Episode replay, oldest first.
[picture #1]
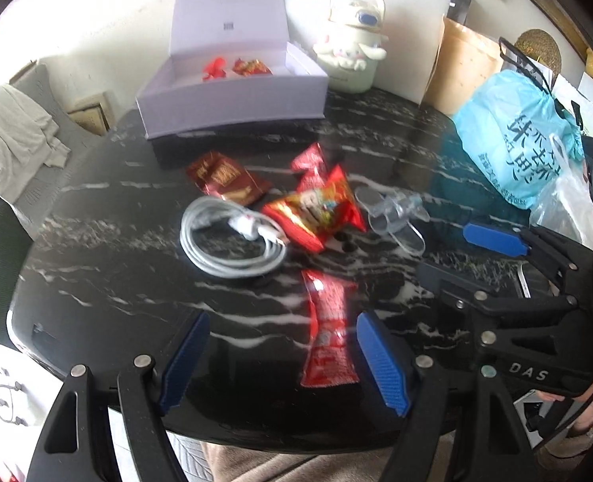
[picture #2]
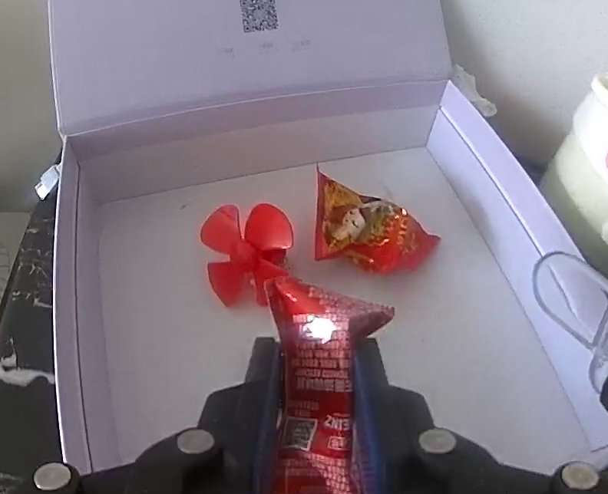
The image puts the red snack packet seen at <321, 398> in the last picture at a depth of 11.5 cm.
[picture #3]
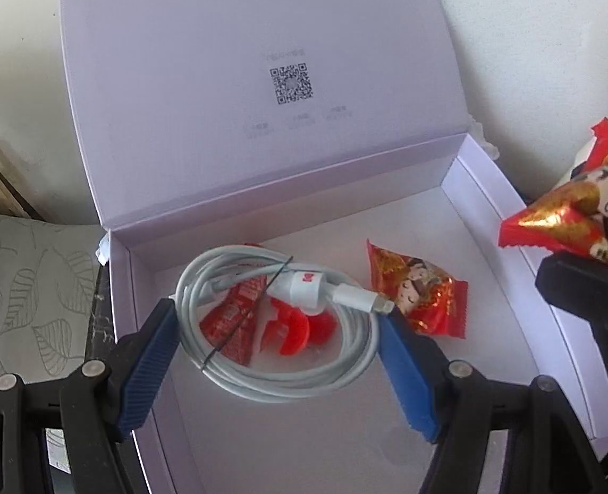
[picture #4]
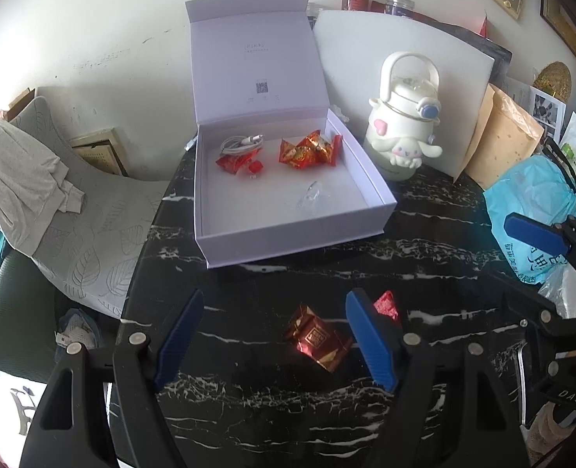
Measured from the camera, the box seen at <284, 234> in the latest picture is 24.7 cm away.
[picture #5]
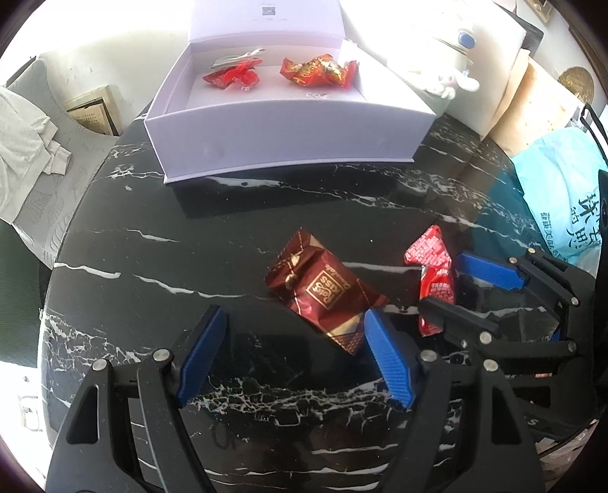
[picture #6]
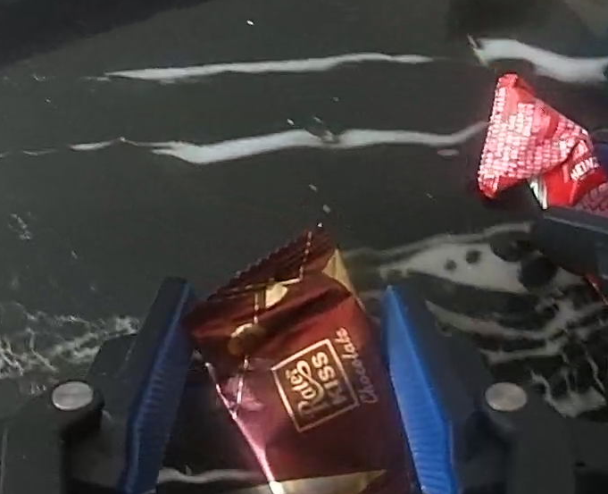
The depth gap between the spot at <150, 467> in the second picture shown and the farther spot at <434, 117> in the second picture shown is 21.0 cm.
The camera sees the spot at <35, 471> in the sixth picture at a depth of 6.7 cm.
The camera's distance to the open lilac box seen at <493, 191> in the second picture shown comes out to 24.3 cm.
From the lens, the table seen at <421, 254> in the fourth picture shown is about 28.3 cm away.
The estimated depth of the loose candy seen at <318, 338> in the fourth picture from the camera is 21.6 cm.
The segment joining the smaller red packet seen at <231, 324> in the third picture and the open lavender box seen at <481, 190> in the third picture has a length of 17.4 cm.
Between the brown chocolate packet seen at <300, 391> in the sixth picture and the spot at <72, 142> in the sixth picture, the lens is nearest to the brown chocolate packet seen at <300, 391> in the sixth picture.
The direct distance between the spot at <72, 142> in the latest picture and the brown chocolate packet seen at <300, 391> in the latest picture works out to 9.8 cm.
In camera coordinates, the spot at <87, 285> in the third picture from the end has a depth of 50.1 cm.
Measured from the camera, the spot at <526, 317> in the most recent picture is 13.8 cm away.
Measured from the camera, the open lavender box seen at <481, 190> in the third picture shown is 18.9 cm away.
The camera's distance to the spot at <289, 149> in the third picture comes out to 15.6 cm.
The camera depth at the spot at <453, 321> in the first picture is 15.4 cm.
